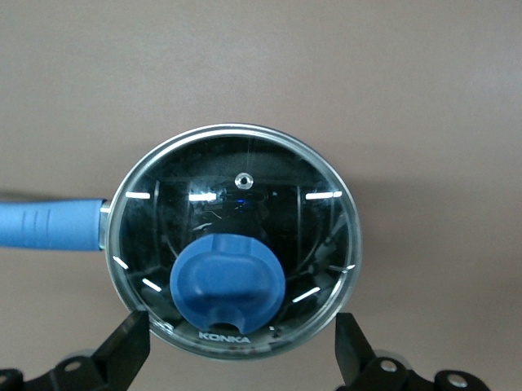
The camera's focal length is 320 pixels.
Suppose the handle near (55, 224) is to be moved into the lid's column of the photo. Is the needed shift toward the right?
Yes.
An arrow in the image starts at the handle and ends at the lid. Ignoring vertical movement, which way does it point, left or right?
Right.
